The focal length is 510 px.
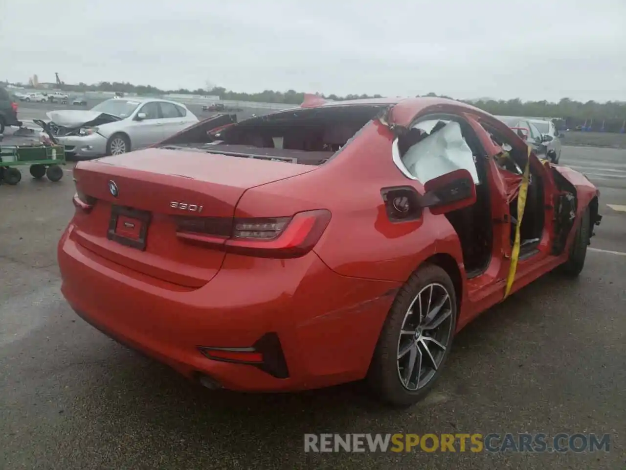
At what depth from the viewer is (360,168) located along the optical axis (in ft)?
7.84

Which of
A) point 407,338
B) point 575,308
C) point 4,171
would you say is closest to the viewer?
point 407,338

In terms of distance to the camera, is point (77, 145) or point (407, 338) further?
point (77, 145)

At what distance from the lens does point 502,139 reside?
381cm

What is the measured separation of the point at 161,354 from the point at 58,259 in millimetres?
1013

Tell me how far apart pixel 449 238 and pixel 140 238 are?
1547mm

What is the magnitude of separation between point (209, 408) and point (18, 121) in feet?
52.9

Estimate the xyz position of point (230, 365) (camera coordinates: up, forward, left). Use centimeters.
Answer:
(-53, 206, 33)

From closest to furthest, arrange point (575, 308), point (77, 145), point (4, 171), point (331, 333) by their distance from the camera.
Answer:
1. point (331, 333)
2. point (575, 308)
3. point (4, 171)
4. point (77, 145)

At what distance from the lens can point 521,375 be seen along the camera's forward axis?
3.04m

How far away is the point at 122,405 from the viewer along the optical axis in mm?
2604

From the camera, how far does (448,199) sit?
2662 millimetres

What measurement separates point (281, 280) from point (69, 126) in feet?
37.9

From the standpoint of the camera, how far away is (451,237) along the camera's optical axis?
2719 mm

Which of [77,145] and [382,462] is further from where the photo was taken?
[77,145]

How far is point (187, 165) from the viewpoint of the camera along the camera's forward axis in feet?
8.04

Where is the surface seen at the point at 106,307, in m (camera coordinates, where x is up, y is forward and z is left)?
(-0.33, 2.36, 0.95)

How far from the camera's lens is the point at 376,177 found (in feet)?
7.94

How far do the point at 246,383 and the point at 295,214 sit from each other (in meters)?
0.72

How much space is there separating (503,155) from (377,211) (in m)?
1.63

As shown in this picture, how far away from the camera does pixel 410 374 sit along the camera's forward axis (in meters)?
2.62

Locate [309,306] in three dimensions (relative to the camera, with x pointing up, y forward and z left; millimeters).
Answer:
(-282, 2037, 13)

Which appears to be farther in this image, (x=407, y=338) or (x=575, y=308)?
(x=575, y=308)
